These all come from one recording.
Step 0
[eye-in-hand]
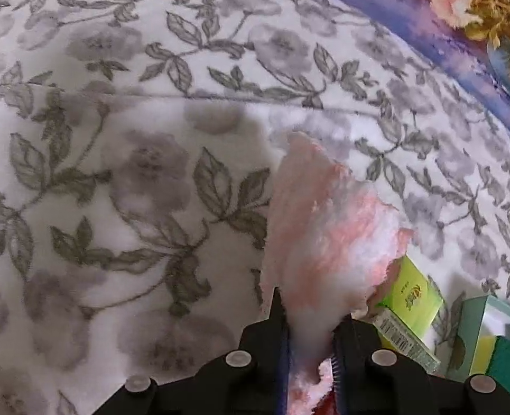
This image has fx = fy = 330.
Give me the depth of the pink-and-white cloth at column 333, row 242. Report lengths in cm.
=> 10.0 cm.
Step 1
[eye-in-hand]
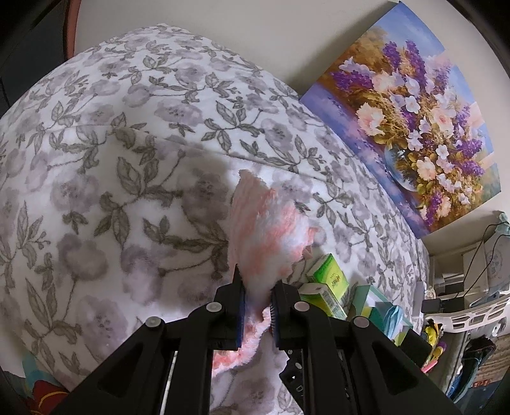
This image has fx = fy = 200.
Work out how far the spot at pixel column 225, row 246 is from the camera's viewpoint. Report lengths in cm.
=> 22.2 cm.
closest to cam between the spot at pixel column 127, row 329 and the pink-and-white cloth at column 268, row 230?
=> The pink-and-white cloth at column 268, row 230.
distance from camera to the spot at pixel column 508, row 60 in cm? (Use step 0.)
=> 30.8 cm.
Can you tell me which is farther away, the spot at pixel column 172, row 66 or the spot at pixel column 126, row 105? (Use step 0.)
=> The spot at pixel column 172, row 66.
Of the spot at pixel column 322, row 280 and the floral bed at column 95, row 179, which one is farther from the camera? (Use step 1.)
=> The spot at pixel column 322, row 280.
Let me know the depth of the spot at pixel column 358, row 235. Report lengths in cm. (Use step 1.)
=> 33.7 cm.
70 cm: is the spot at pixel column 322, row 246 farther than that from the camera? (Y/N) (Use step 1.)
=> N.
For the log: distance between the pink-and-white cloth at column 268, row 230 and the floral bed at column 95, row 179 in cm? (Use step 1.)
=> 20.6 cm.
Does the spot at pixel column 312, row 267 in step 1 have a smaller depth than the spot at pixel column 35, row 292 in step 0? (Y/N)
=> N.
